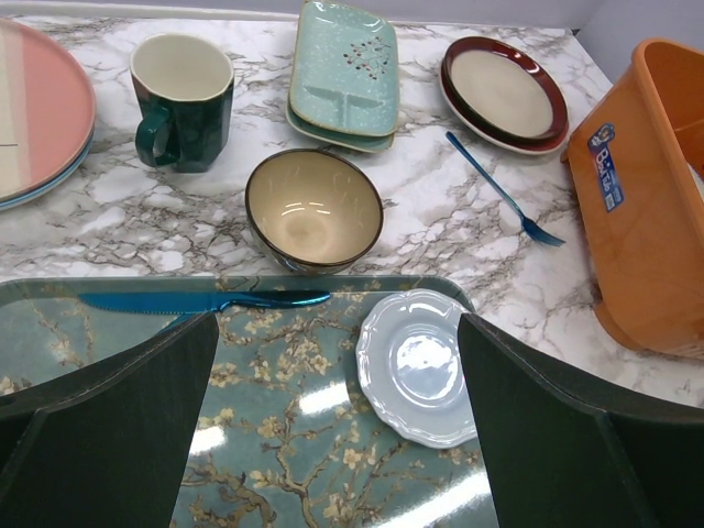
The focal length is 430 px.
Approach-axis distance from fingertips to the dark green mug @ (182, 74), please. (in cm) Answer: 28.2 cm.
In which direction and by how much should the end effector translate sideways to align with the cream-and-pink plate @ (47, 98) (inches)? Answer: Left by 11.4 in.
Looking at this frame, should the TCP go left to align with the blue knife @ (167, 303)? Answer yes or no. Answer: Yes.
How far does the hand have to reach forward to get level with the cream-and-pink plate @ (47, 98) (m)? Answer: 0.308 m.
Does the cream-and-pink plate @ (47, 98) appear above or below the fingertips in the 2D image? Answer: Above.
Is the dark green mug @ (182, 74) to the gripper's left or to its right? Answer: Left.
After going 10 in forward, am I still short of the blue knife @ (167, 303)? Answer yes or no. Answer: No.
